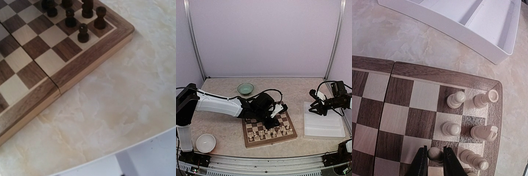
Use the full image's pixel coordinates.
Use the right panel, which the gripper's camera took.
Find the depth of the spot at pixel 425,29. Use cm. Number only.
19.8
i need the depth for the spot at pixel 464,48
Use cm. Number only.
19.9
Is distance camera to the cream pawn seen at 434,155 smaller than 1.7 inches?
No.
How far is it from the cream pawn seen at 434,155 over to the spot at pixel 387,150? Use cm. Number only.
6.3
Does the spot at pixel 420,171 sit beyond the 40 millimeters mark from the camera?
Yes.
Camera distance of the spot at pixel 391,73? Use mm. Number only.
143
